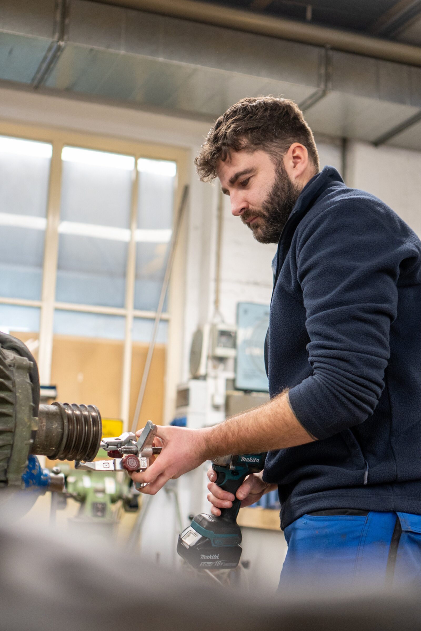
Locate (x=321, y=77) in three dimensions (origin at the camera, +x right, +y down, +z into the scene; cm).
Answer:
(69, -148, 410)

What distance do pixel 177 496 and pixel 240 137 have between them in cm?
320

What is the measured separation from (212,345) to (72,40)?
6.58 feet

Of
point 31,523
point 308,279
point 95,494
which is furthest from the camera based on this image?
point 95,494

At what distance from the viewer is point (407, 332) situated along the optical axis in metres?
1.06

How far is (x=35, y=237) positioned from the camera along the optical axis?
14.7ft

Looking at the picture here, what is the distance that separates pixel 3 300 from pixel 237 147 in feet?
10.9

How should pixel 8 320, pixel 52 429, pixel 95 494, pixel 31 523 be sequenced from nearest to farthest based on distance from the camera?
pixel 31 523
pixel 52 429
pixel 95 494
pixel 8 320

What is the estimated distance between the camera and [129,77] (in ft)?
13.3

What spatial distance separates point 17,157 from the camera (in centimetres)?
450

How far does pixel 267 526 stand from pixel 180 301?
66.7 inches

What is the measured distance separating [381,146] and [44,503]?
137 inches

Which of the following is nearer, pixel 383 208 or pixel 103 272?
pixel 383 208

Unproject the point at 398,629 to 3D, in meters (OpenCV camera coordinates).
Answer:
(0.06, 0.10, 0.21)

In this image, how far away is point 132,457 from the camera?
1.03 m

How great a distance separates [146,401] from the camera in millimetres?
4609

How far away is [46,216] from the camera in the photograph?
14.8 ft

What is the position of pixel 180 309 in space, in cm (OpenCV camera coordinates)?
(-21, -4, 473)

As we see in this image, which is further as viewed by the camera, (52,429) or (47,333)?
(47,333)

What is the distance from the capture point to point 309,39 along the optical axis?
407 centimetres

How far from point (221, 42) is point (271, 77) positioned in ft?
1.18

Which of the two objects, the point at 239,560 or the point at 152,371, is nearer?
the point at 239,560

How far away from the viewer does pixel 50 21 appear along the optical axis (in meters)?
3.64
